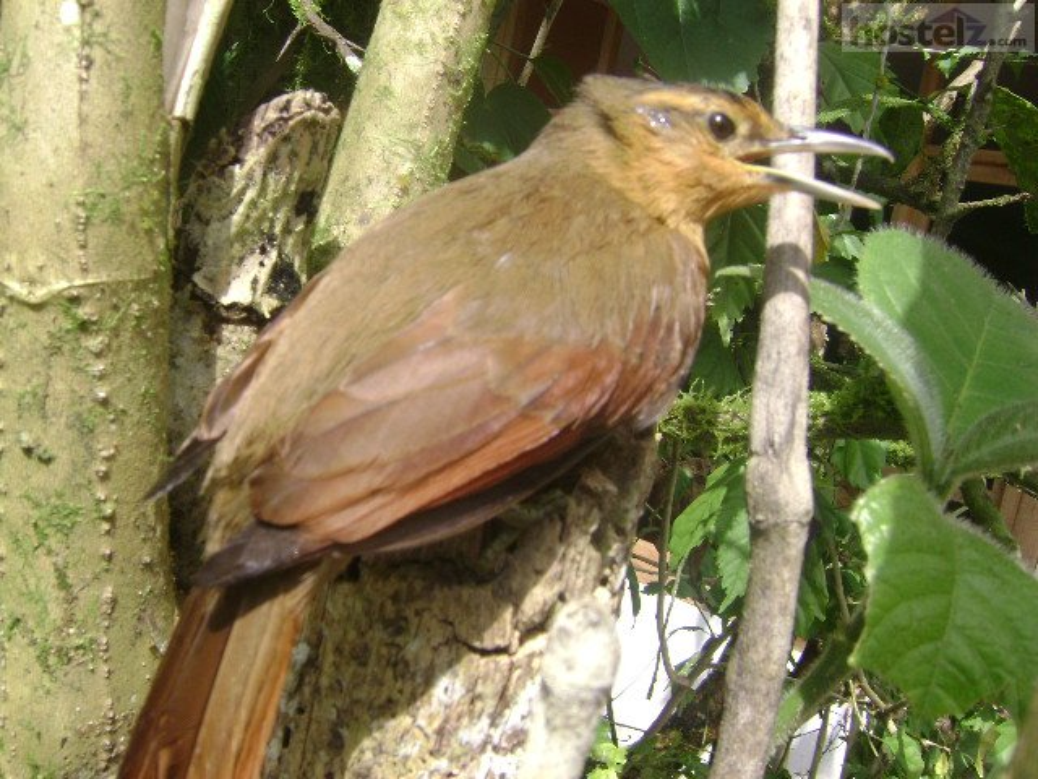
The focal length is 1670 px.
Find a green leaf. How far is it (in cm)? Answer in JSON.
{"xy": [892, 364], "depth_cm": 30.3}
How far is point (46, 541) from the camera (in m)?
0.318
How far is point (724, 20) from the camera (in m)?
0.400
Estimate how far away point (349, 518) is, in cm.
28.8
